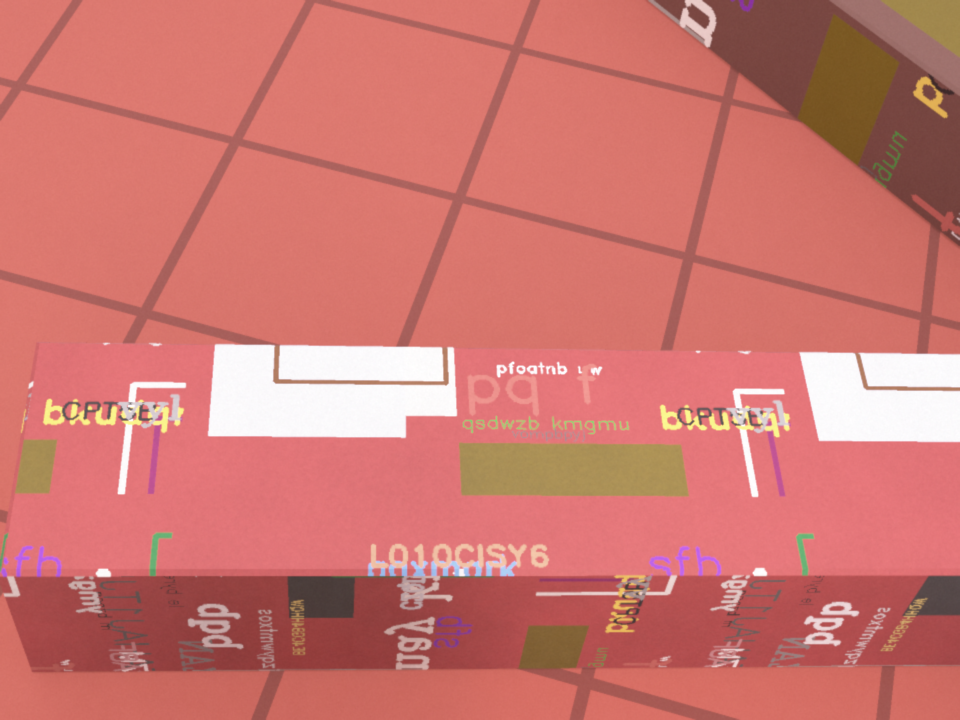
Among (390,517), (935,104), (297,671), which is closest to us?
(390,517)

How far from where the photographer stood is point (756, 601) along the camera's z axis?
0.246 meters

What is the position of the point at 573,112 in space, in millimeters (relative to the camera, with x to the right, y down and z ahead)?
(22, -58, 351)

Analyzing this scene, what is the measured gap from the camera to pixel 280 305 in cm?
30.9

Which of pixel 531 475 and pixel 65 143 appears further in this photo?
pixel 65 143

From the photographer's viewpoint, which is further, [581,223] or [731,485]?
[581,223]

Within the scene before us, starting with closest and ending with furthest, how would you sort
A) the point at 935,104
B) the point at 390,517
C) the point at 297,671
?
the point at 390,517 → the point at 297,671 → the point at 935,104

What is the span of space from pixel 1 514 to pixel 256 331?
6.2 centimetres

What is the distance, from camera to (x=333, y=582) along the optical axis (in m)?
0.234

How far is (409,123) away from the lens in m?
0.344

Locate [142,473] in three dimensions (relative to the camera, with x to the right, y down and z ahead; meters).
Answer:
(-0.055, 0.018, 0.240)

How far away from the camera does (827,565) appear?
24.1cm

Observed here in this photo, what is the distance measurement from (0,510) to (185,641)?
0.166ft

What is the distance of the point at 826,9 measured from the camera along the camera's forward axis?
330 millimetres

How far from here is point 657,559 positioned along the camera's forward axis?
0.239 meters

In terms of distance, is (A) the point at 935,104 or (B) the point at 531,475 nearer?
(B) the point at 531,475

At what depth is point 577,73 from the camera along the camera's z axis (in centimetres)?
35.9

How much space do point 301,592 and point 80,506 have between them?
0.038 metres

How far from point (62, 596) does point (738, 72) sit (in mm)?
212

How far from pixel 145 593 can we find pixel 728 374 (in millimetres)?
106

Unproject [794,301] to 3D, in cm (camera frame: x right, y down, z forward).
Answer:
(6.8, -1.3, 32.1)

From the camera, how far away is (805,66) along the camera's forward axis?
34.4 cm

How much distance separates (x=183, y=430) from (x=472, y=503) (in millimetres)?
49
